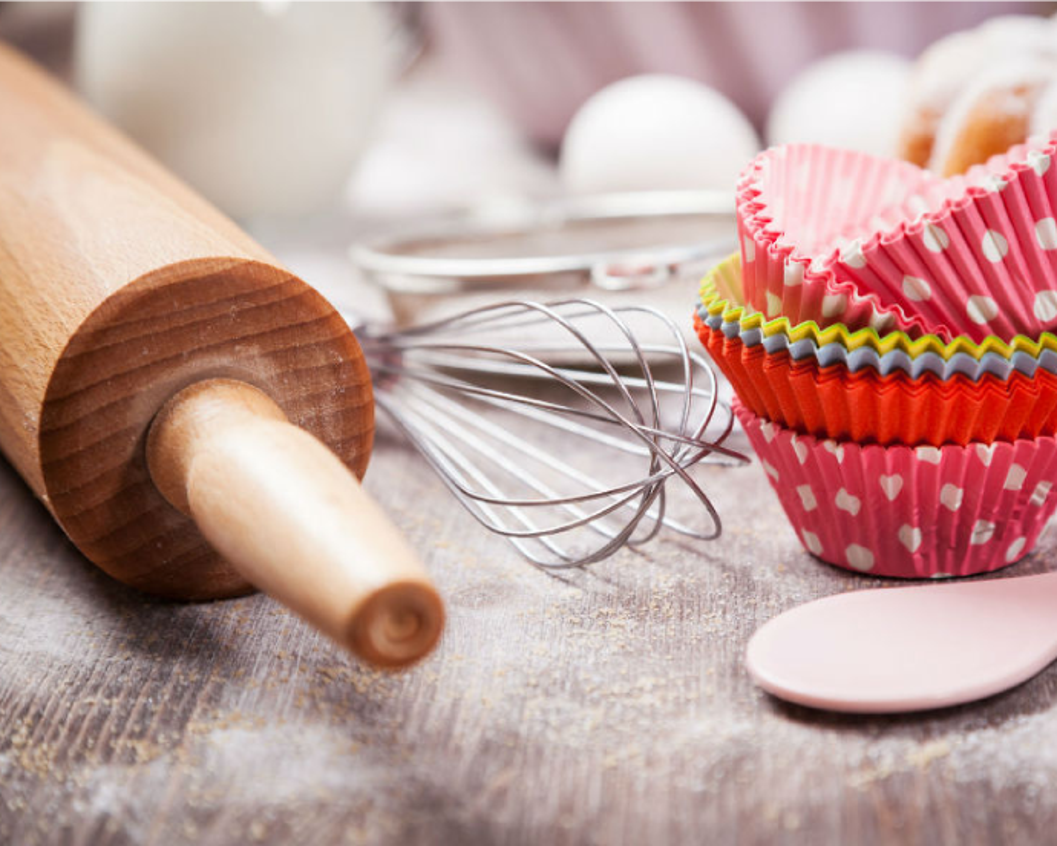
[request] If you stretched a string from the metal wire whisk at (x=556, y=419) straight to the white egg at (x=656, y=138), how long would it be? I need it in centimeters.
[reply] About 11.5 cm, straight-line.
[request] Is it more than 70 cm from the camera to the white egg at (x=656, y=138)? Answer yes or no.
[reply] no
[request] what depth is the metal wire whisk at
I need it in centimeters.
[reply] Roughly 39.0 cm from the viewpoint.
[request] Distance of the spot at pixel (x=238, y=359) relative to the spot at pixel (x=512, y=595)? I need it in centimeters.
[reply] Roughly 6.2 cm in a straight line.
